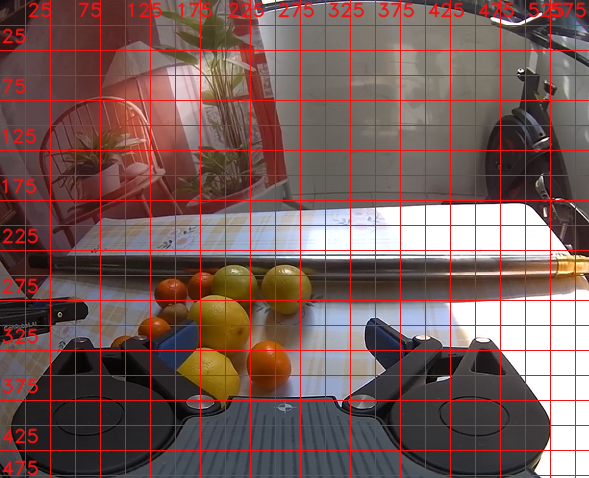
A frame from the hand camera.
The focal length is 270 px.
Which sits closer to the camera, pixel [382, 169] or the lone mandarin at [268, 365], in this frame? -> lone mandarin at [268, 365]
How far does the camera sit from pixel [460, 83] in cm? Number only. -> 86.6
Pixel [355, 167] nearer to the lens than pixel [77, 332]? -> No.
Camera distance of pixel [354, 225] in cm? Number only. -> 36.5
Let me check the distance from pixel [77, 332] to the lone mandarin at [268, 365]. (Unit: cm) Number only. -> 28.4
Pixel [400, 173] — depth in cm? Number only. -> 125.6
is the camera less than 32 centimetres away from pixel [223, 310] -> Yes.
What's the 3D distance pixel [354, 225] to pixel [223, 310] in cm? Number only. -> 22.5
